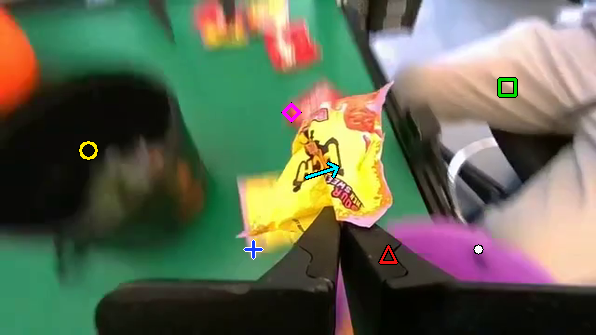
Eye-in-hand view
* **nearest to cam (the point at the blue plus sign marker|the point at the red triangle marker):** The point at the red triangle marker.
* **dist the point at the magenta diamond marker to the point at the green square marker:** 0.485 meters.
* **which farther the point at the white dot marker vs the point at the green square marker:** The point at the green square marker.
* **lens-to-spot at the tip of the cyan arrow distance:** 0.101 meters.
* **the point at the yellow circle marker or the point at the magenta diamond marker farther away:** The point at the magenta diamond marker.
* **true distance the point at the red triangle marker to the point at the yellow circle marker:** 0.372 meters.
